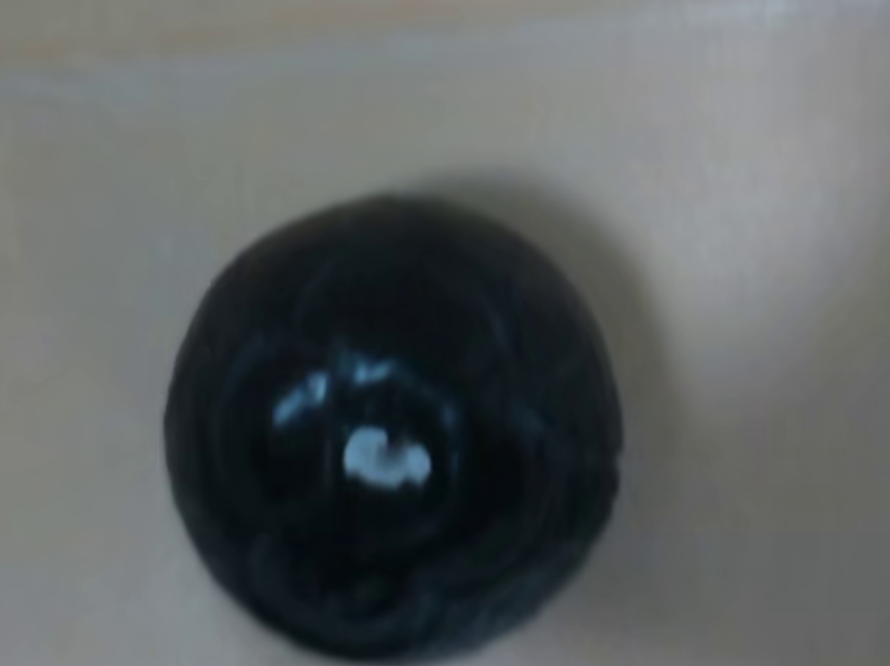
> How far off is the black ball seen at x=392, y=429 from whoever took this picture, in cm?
13.6 cm
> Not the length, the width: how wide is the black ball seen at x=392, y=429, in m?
0.058 m
